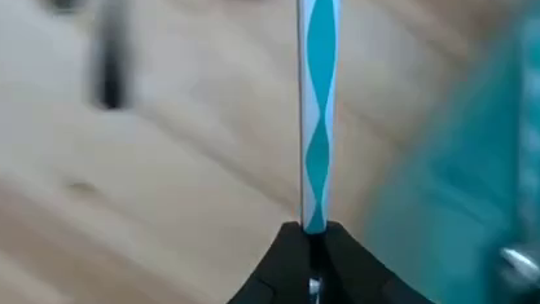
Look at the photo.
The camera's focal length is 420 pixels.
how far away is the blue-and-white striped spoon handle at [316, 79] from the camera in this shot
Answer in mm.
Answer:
The camera is 94 mm from the blue-and-white striped spoon handle at [316, 79].
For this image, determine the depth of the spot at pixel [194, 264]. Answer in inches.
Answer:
Somewhere near 9.4 in.
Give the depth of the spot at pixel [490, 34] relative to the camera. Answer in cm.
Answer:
Approximately 26.8 cm.
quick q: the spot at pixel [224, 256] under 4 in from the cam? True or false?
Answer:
False
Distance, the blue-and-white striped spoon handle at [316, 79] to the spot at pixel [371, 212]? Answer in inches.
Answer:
Roughly 7.0 in in a straight line.
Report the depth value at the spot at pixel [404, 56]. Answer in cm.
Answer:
Its depth is about 26.0 cm.
